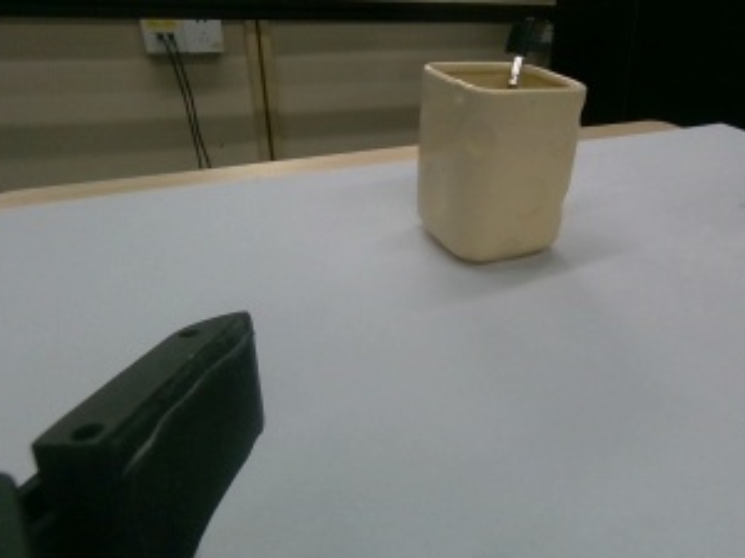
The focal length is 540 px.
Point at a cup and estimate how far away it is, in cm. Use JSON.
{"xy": [497, 130], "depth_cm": 29.3}
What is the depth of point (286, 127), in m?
1.514
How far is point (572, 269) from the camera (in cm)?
35.4
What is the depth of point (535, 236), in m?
0.351
